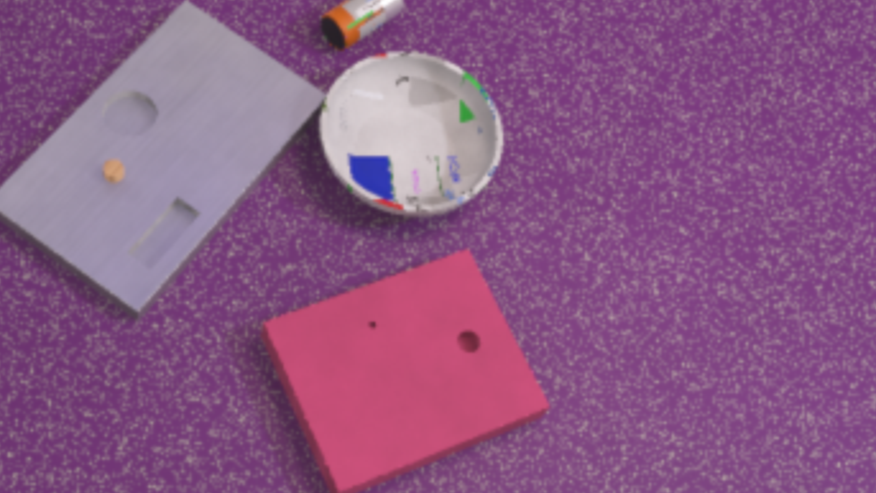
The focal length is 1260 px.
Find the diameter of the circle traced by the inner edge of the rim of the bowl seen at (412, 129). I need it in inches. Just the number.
4.1
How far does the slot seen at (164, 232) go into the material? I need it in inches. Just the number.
0.3
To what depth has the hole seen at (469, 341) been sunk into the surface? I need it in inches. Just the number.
0.3
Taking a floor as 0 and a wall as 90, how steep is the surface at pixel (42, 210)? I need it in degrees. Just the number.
0
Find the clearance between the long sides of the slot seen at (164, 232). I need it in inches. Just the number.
0.7
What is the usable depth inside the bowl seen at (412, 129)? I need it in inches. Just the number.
1.0
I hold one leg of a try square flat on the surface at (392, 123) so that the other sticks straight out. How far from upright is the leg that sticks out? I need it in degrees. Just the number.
0
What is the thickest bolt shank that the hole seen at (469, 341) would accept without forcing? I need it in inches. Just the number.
0.5
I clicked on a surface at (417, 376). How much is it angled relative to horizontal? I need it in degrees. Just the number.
0
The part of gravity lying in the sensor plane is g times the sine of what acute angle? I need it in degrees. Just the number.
29
